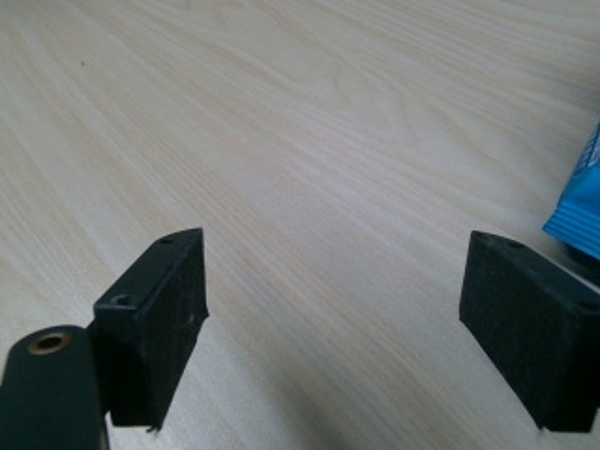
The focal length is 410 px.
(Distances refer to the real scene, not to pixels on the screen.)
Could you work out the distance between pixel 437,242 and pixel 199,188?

10.0 cm

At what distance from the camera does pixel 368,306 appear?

13.9 cm

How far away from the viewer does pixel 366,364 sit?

12.8 cm

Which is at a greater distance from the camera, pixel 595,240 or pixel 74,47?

Pixel 74,47

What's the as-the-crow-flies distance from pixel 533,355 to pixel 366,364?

6.3 cm

